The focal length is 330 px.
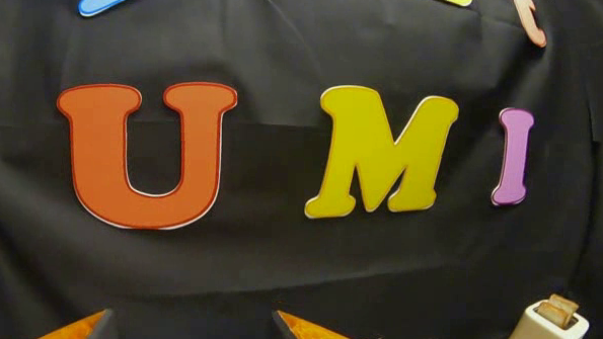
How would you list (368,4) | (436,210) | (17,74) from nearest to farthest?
1. (17,74)
2. (368,4)
3. (436,210)

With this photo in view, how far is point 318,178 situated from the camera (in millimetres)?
583

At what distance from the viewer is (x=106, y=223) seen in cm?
46.6

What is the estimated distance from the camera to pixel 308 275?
594 millimetres

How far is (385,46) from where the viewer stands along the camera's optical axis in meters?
0.578

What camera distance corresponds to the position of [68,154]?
43.7 cm

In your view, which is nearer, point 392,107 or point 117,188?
point 117,188

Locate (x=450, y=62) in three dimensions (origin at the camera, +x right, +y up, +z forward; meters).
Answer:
(0.343, 0.259, 0.620)

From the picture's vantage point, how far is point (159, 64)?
0.472m

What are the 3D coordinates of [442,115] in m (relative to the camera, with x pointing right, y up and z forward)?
(0.302, 0.126, 0.625)

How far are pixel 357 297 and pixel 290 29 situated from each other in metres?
0.606

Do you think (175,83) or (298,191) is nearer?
(175,83)

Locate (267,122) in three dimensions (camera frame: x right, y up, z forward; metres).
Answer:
(-0.055, 0.088, 0.534)

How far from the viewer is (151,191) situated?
490 mm

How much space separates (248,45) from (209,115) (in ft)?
0.517

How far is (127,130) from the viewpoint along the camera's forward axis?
467 mm

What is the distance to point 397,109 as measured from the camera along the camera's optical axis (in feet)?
1.966

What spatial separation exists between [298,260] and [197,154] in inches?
11.36

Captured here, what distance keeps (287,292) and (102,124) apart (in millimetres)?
483

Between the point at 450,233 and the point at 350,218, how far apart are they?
269mm

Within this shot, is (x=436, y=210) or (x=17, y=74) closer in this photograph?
(x=17, y=74)

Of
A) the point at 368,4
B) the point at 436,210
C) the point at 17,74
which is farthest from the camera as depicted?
the point at 436,210

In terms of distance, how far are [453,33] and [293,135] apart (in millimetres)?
481
